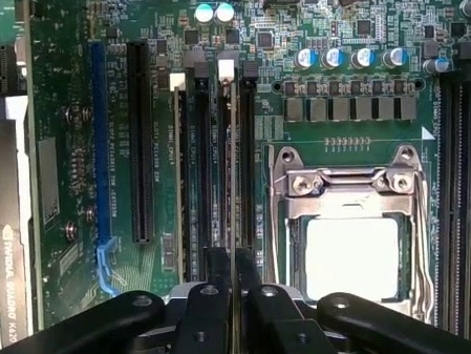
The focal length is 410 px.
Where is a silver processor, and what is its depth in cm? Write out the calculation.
Pixel: (350, 258)
Edges: (304, 259), (398, 259)
Size in pixels = 398 - 304 = 94 px
Real size ≈ 4.4 cm
Depth = focal length · real size / size in pixels = 410 · 4.4 / 94 = 19.2 cm
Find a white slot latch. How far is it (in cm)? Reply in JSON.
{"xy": [225, 69], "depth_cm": 17.1}
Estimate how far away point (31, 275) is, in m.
0.124
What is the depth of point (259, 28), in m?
0.189
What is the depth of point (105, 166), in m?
0.191
